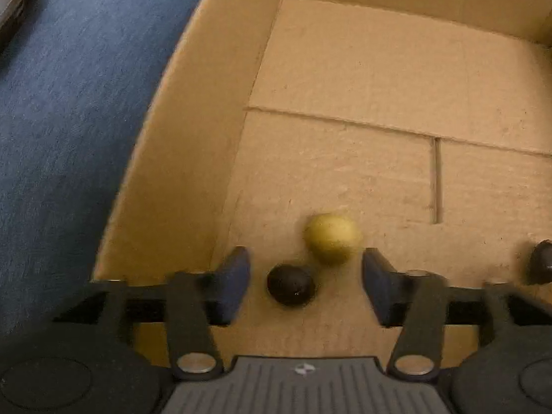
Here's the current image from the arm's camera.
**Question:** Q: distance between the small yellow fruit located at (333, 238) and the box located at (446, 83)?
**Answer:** Just about 15.9cm.

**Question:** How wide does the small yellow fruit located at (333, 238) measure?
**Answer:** I'd estimate 3.0cm.

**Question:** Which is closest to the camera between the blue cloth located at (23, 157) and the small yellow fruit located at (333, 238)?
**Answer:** the blue cloth

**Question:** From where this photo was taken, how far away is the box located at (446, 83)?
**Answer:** It's roughly 27.0cm from the lens.

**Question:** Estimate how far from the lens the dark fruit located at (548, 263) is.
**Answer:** The depth is 18.2cm.

